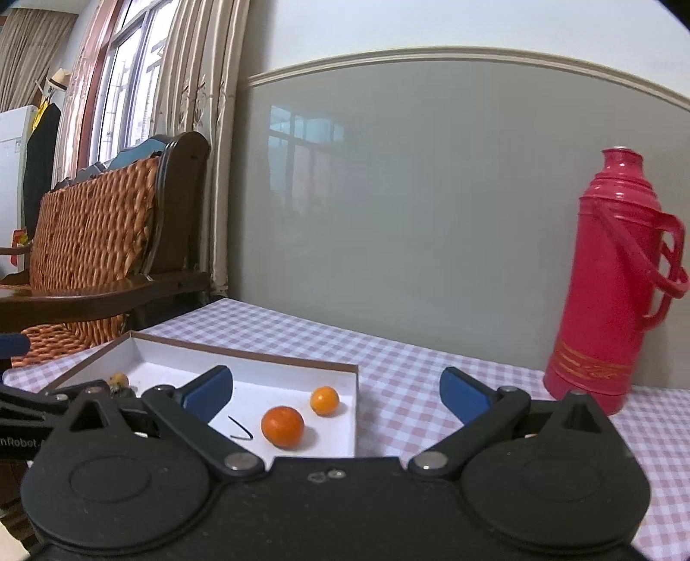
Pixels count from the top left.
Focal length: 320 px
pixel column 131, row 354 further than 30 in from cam No.
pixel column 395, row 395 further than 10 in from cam Yes.
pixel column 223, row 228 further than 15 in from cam Yes.
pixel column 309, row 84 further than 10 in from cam Yes.
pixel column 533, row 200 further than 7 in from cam Yes.
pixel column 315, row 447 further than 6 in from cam Yes.
